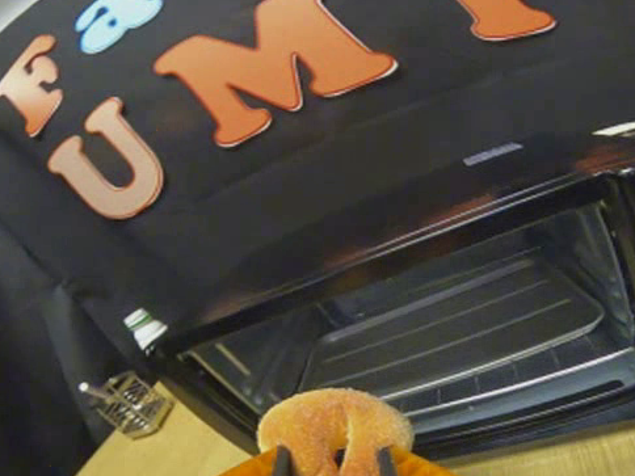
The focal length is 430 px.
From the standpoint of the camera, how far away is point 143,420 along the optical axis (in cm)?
59.1

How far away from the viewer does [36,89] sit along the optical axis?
2.558ft

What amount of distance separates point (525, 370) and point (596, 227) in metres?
0.114

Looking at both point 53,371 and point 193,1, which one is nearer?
point 193,1

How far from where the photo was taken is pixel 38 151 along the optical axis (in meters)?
0.847

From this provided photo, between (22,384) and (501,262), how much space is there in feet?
3.669

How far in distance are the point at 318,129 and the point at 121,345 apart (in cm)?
83.6

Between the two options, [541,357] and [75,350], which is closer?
[541,357]

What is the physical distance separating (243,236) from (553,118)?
627 millimetres

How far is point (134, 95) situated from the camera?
2.481ft

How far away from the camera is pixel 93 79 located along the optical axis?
755 millimetres

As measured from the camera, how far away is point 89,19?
695 millimetres

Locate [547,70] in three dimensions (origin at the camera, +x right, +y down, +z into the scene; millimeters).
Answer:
(372, -342, 595)

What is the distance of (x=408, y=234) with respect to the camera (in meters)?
0.215

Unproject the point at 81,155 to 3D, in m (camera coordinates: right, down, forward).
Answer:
(-0.515, -0.229, 0.835)

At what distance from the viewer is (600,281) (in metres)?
0.223

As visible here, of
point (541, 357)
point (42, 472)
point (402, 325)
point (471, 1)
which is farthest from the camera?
point (42, 472)
